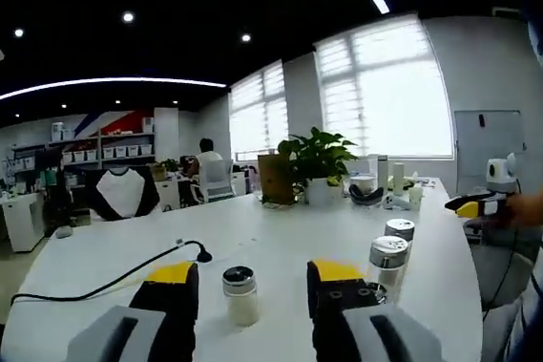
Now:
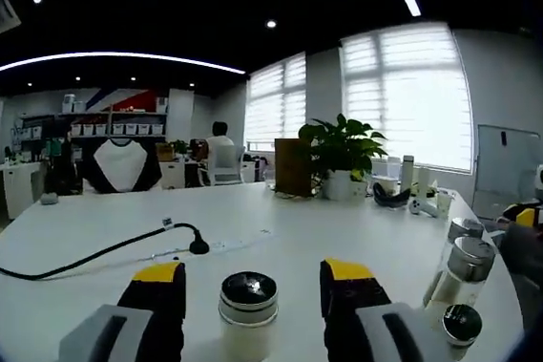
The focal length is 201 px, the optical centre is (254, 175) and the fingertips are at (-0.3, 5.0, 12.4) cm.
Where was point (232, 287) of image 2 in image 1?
[230, 274]
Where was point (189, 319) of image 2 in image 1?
[200, 318]
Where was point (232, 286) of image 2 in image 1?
[230, 274]
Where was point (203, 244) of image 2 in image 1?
[207, 254]
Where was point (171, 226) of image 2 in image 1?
[182, 244]
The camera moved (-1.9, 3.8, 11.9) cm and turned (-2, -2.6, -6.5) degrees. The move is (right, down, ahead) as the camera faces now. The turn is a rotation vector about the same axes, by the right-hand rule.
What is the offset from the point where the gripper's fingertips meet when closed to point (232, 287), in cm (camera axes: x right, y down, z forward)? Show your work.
Match in image 1: (230, 274)
Lens distortion: too large to triangulate
Estimated depth ≈ 13.0 cm
Right of the camera ≈ -1.6 cm
Down from the camera ≈ 8.2 cm
From the fingertips = (right, down, depth) − fingertips = (-1.6, 8.2, 13.0) − (-0.3, 5.0, 12.4) = (-1.3, 3.2, 0.6) cm
Between the fingers? no
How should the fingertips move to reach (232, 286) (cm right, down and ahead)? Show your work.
Match in image 1: (230, 274)
Lens distortion: too large to triangulate
Estimated depth ≈ 13.1 cm
Right of the camera ≈ -1.6 cm
Down from the camera ≈ 8.1 cm
From the fingertips = (right, down, depth) − fingertips = (-1.6, 8.1, 13.1) − (-0.3, 5.0, 12.4) = (-1.3, 3.1, 0.7) cm
Between the fingers? no
